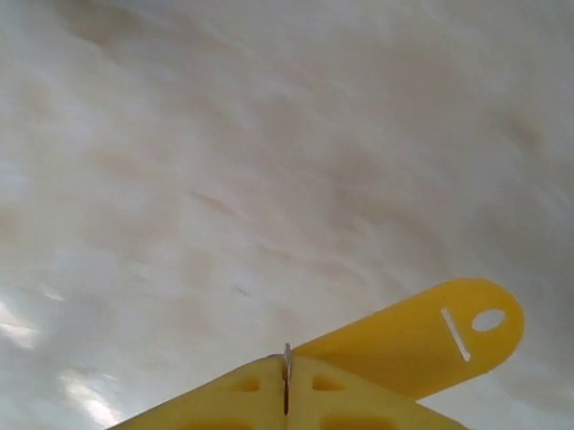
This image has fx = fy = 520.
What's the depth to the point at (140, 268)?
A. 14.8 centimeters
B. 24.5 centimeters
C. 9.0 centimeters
B
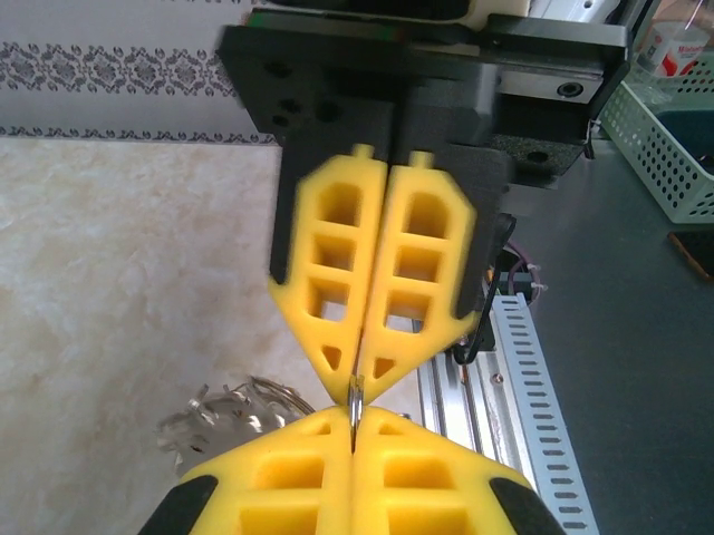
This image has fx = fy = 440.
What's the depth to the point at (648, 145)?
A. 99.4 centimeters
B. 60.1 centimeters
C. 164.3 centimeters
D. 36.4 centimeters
B
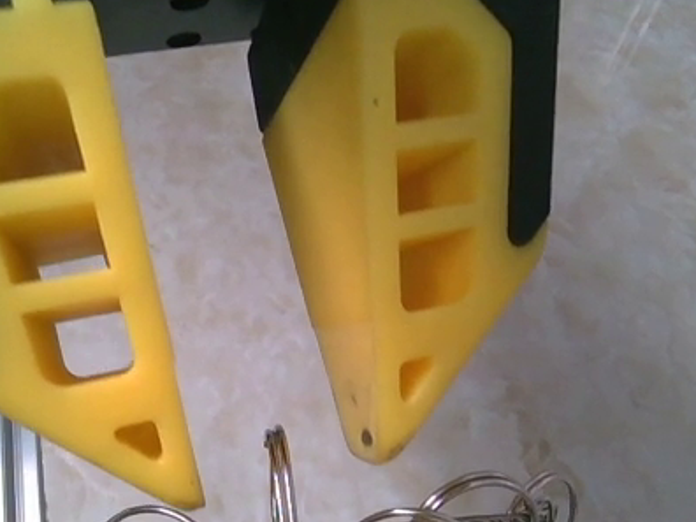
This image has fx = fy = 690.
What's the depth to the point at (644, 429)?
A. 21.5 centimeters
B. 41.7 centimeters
B
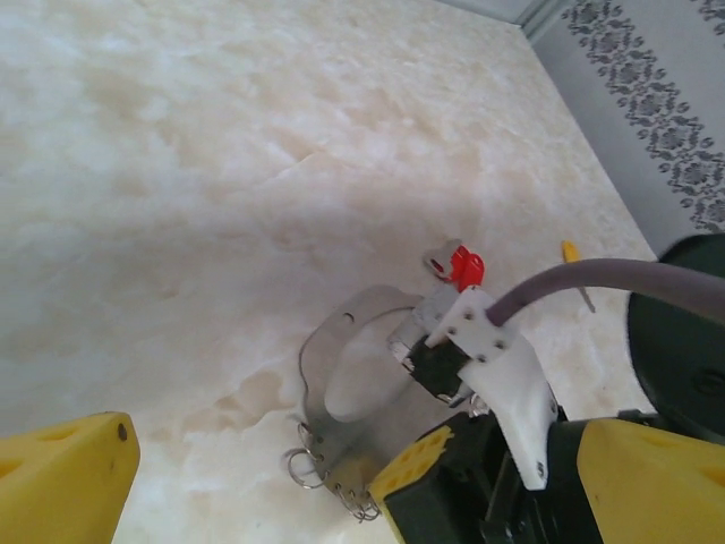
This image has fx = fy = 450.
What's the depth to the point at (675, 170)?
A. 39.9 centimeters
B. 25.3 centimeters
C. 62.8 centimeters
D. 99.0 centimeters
C
